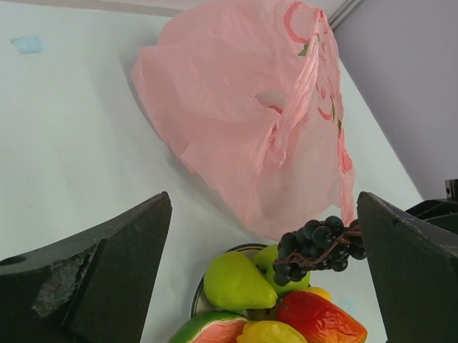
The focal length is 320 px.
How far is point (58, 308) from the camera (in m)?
0.070
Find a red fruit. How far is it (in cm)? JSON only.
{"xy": [328, 328], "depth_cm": 37.3}
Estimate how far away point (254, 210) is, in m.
0.508
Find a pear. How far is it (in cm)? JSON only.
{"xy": [235, 286], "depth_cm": 36.9}
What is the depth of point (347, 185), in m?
0.477
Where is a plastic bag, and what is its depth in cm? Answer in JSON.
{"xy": [239, 81], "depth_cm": 38.4}
